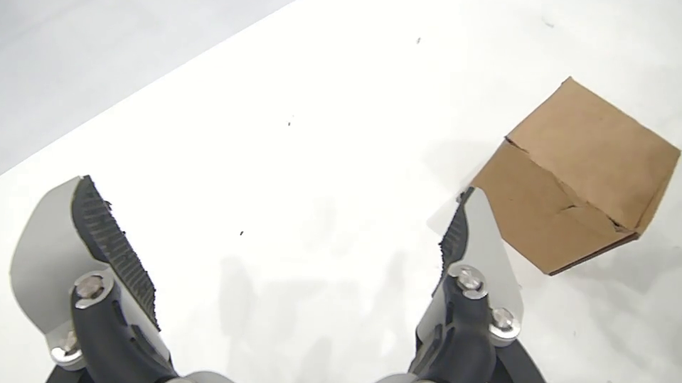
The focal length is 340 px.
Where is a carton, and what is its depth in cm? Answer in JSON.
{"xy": [577, 183], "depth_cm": 18.5}
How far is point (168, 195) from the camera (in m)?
0.275
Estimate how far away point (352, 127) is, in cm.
30.7
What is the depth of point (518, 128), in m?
0.204
